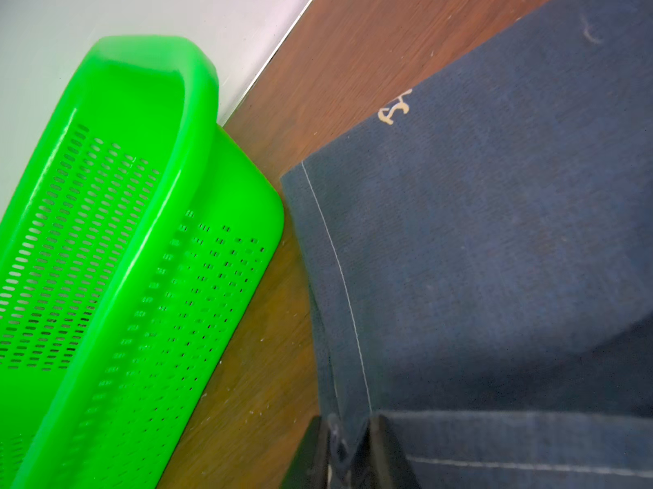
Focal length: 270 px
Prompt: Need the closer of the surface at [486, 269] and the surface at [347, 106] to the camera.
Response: The surface at [486, 269]

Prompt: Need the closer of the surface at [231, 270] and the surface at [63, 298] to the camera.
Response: The surface at [231, 270]

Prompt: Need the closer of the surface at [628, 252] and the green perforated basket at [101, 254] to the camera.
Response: The surface at [628, 252]

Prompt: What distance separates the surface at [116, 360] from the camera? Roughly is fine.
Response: 13 cm

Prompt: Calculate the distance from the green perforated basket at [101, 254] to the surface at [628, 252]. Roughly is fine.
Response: 39 cm

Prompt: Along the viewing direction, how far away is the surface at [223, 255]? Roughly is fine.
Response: 16 cm

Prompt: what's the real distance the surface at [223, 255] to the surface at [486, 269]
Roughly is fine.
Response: 13 cm

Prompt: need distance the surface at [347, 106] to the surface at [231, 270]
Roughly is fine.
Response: 13 cm

